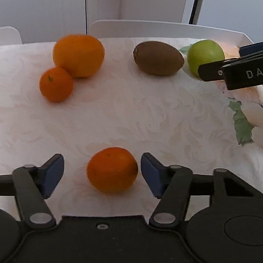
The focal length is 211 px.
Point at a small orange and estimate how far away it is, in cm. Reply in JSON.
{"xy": [112, 170], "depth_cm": 14.7}
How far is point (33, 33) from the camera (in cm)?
118.4
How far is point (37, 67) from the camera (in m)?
0.265
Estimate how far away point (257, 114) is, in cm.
22.2
